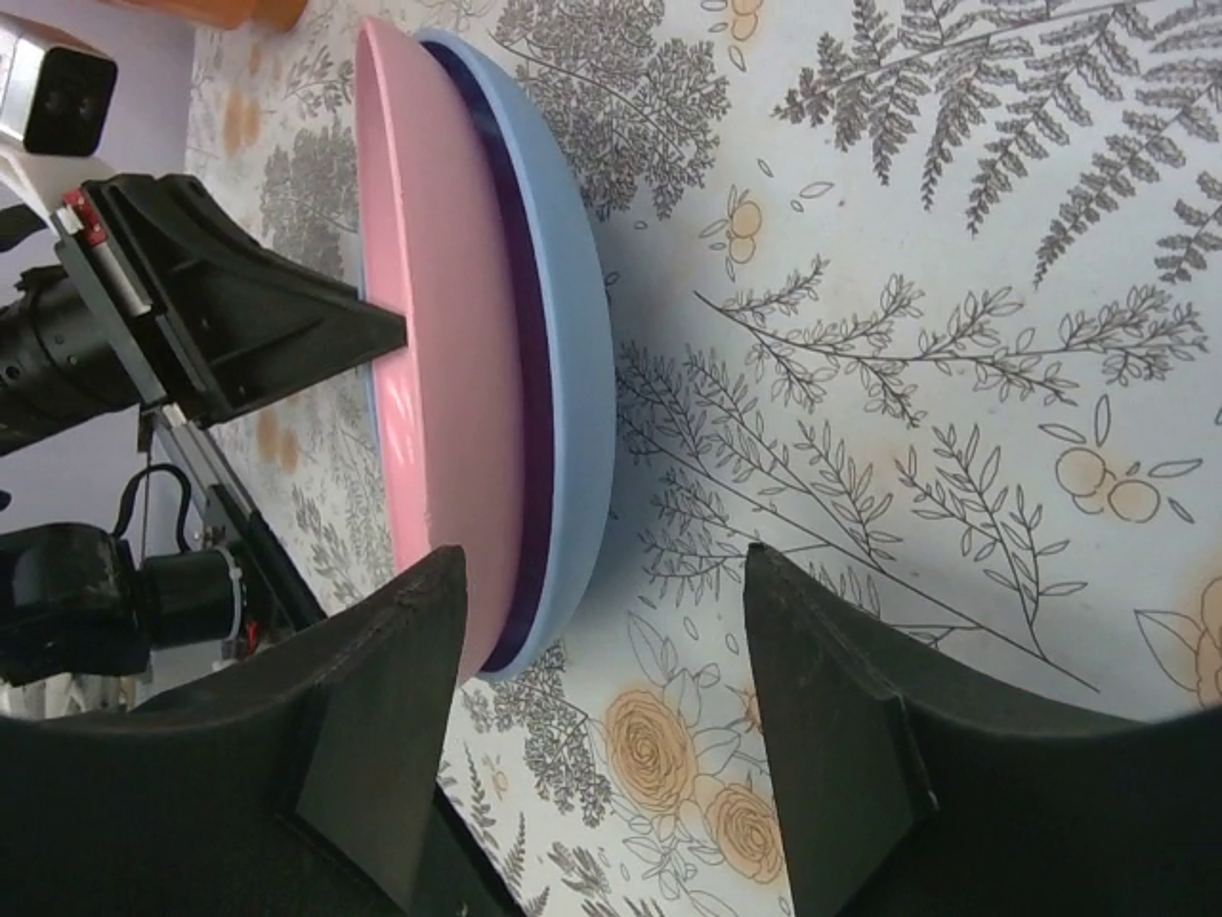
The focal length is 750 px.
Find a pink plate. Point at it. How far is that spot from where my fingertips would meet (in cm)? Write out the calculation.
Where the fingertips would meet: at (604, 563), depth: about 14.9 cm
Pink plate: at (447, 392), depth: about 14.7 cm
Forward = object depth - fingertip depth = 14.7 - 14.9 = -0.2 cm
Right of the fingertips: about -3.1 cm
Down from the fingertips: about -3.4 cm
Straight-line distance = sqrt(forward^2 + right^2 + down^2) = sqrt((-0.2)^2 + (-3.1)^2 + (-3.4)^2) = 4.6 cm
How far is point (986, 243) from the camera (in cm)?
15.9
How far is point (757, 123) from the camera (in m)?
0.200
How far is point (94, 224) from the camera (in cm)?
27.5
